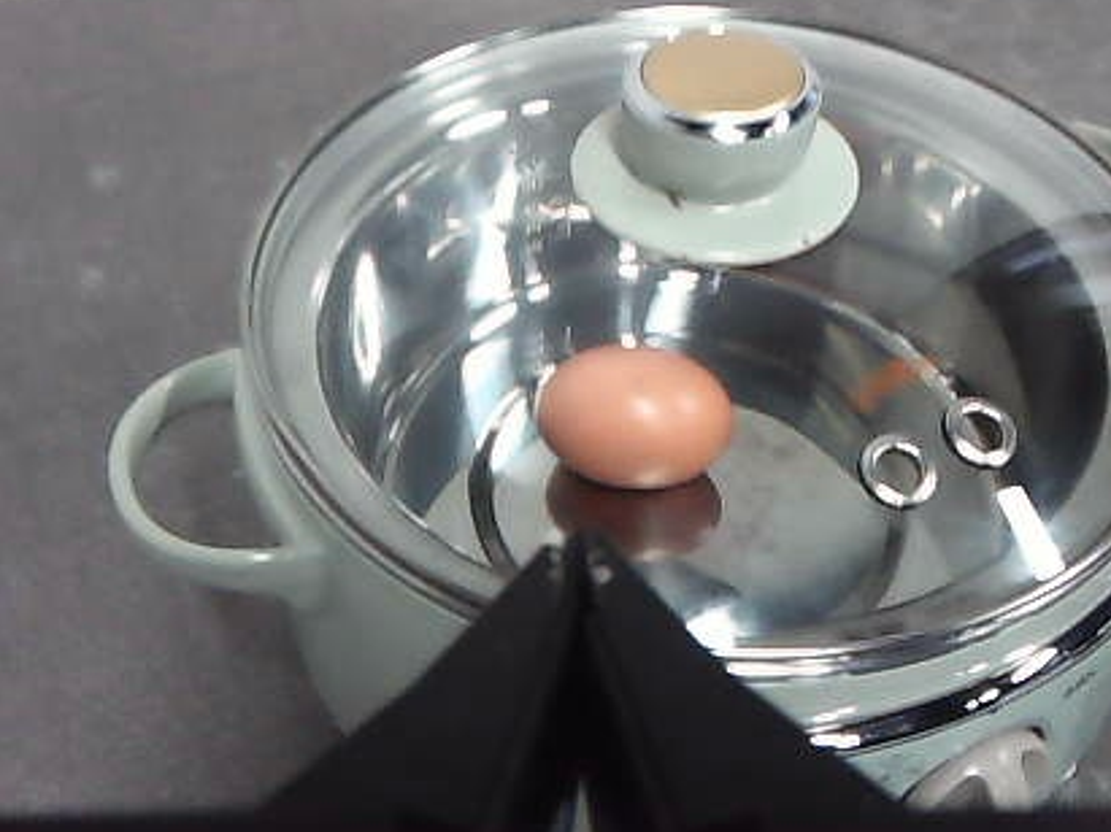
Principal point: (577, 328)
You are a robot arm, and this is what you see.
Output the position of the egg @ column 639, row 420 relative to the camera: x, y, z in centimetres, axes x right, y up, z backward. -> (1.8, -2.6, -34.6)
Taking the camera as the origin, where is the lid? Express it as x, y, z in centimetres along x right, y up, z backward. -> (12.6, 0.5, -35.2)
